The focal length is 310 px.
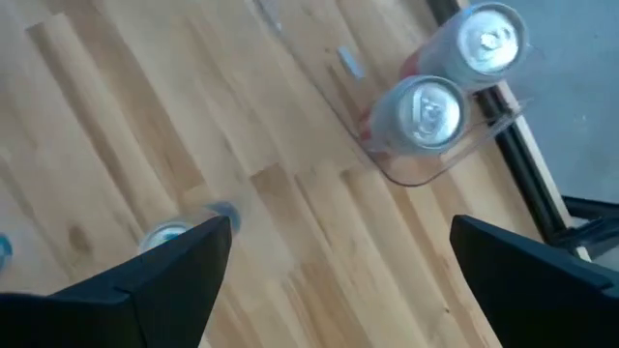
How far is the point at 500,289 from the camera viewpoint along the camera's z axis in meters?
0.083

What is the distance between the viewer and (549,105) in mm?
1257

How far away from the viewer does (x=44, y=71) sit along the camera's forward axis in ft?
1.089

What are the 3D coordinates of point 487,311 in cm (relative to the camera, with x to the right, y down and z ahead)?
(4.9, 3.9, 8.8)

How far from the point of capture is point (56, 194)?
1.108 feet

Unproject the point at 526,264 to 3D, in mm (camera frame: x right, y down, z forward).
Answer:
(50, 21, 74)

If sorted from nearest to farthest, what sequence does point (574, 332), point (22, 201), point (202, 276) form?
point (574, 332) → point (202, 276) → point (22, 201)

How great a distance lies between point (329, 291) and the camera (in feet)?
1.196

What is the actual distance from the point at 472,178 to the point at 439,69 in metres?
0.173

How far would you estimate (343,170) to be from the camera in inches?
14.15

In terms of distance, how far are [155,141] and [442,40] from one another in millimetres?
301

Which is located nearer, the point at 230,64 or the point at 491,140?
the point at 230,64

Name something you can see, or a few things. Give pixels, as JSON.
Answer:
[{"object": "clear bin", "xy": [400, 177]}]

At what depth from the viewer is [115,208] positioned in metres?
0.343

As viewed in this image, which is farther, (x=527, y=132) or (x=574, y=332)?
(x=527, y=132)

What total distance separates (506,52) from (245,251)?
1.025 feet

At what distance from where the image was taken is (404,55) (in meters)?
0.358

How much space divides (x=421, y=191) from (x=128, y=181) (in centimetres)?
33.1
